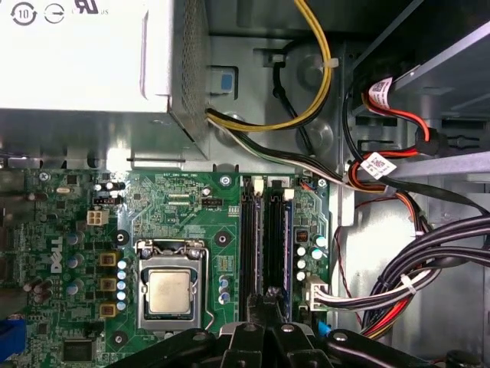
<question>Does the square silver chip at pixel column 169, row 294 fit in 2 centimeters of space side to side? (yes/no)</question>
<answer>No.</answer>
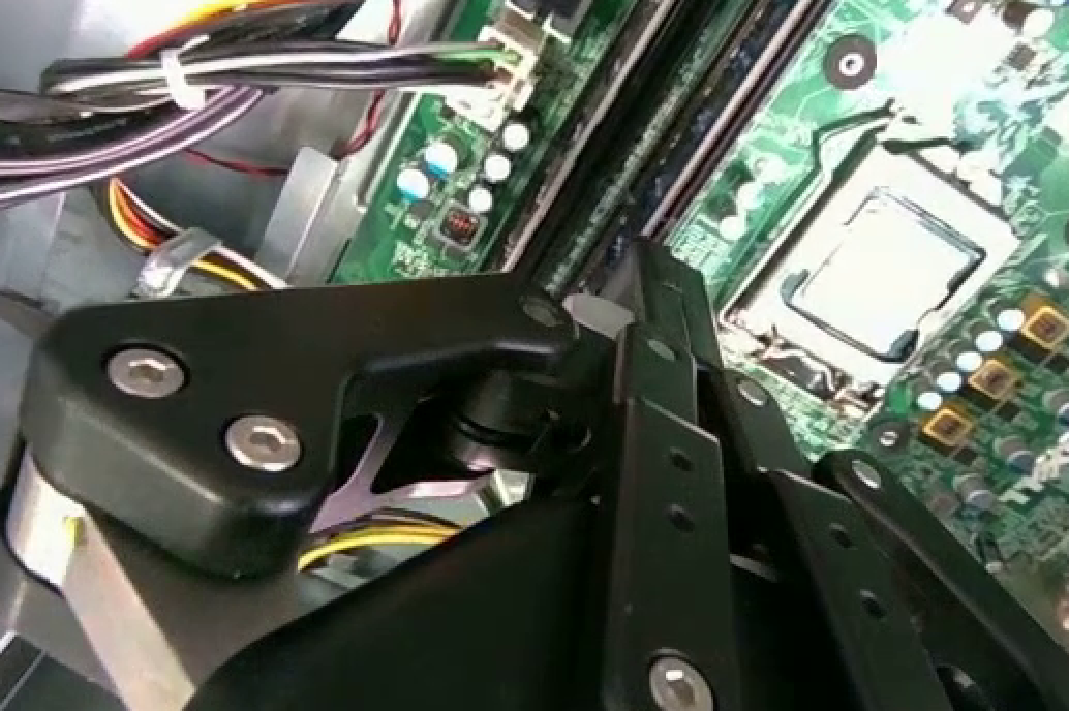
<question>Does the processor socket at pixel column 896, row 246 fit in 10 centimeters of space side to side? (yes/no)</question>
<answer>Yes.</answer>
